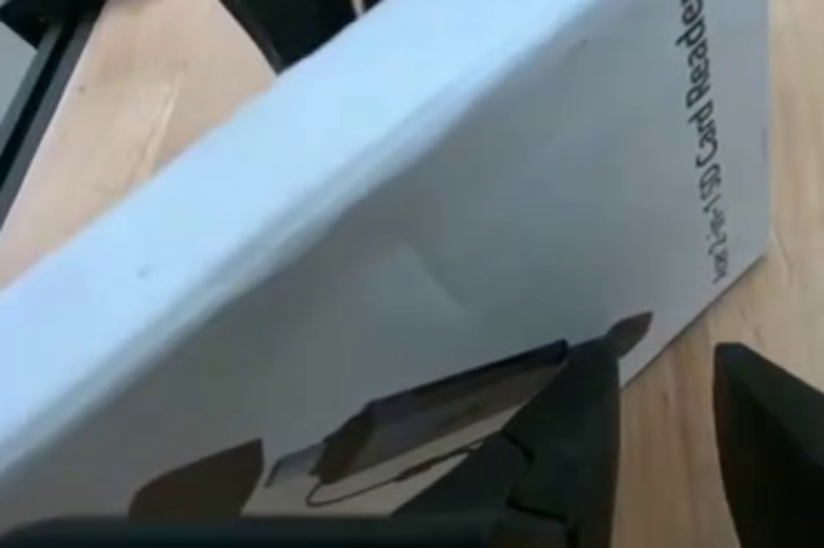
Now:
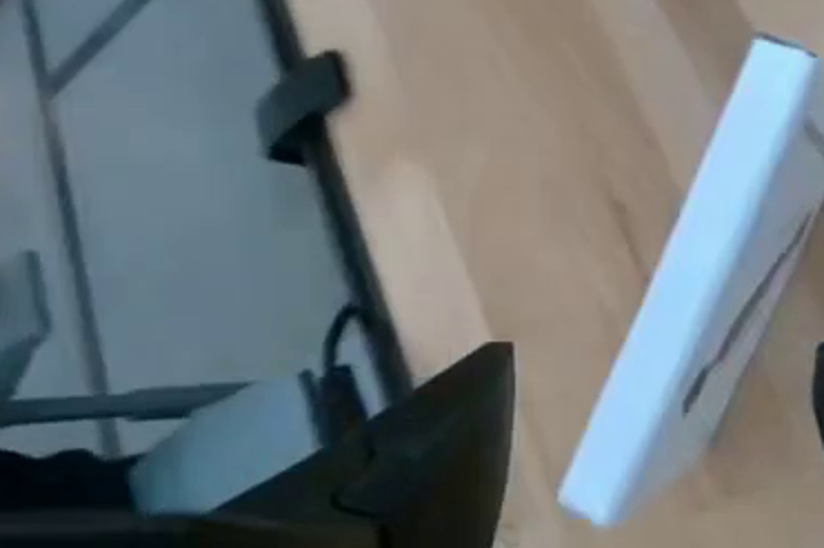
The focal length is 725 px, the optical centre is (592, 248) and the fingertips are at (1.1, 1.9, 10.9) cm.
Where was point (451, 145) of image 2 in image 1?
[232, 80]
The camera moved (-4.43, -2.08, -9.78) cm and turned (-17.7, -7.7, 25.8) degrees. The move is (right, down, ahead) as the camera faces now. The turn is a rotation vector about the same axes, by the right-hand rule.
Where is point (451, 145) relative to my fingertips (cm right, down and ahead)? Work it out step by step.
Match in image 1: (232, 80)
Lens distortion: small
Corrected for the turn = (232, 80) rotated by (17.7, 7.7, -25.8) degrees = (232, 13)
Shift in x = 232 - 451 = -219 px
Pixels from centre = 232 - 592 = -360 px
Depth = (focal length * move right - pixels from centre * move ahead) / shift = (725 * (-4.43) - (-360) * (-9.78)) / (-219) = (-3211.75 - 3520.8) / (-219) = -6732.55 / (-219) = 30.7 cm
Right of the camera = (x - centre x) * depth / focal length = (451 - 592) * 30.7 / 725 = -6.0 cm
Down from the camera = (y - centre y) * depth / focal length = (145 - 248) * 30.7 / 725 = -4.4 cm
Offset = (right, down, depth) - fingertips = (-6.0, -4.4, 30.7) - (1.1, 1.9, 10.9) = (-7.1, -6.3, 19.8) cm
Between the fingers? no
